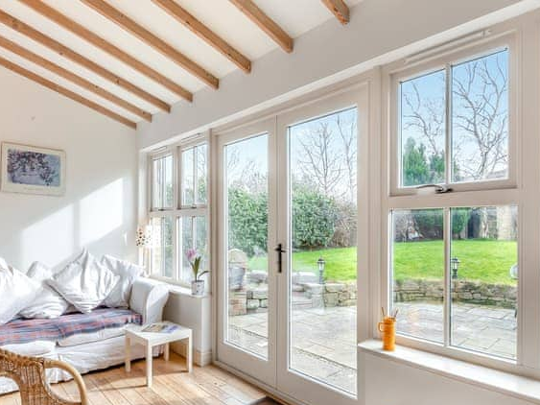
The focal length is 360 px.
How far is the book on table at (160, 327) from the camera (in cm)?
329.9
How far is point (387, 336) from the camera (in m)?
2.021
